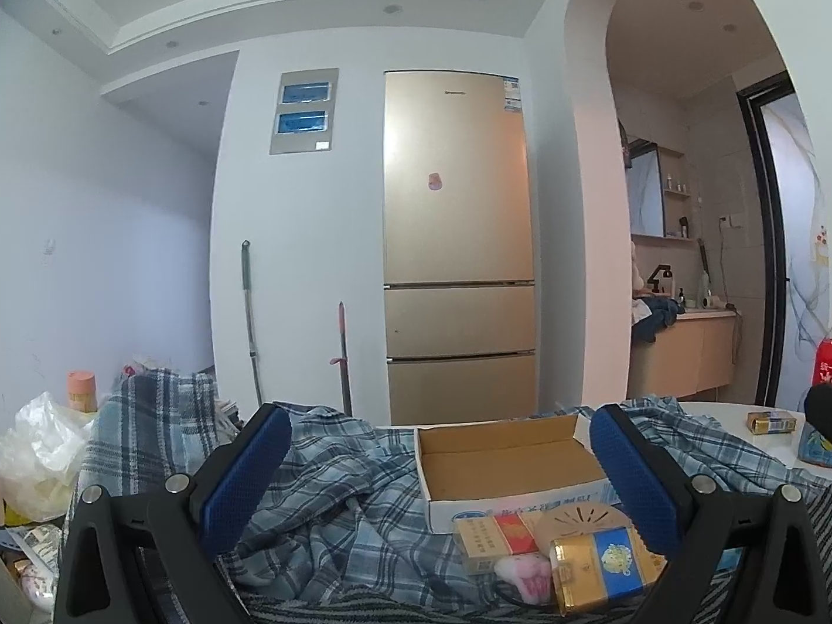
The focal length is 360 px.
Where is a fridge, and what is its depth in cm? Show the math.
Position in the image: (459, 290)
Endpoints: (384, 248), (531, 243)
Apparent span = sqrt((531 - 384)**2 + (248 - 243)**2) = 147 px
True span ~ 51.4 cm
Distance from the camera = focal length * true span / apparent span = 360 * 51.4 / 147 = 125.9 cm
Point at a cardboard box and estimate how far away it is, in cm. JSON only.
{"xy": [518, 465], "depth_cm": 41.6}
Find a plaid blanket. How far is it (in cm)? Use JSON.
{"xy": [323, 561], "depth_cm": 21.4}
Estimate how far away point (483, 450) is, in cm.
46.3
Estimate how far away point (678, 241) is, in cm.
187.7
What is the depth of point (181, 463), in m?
0.144
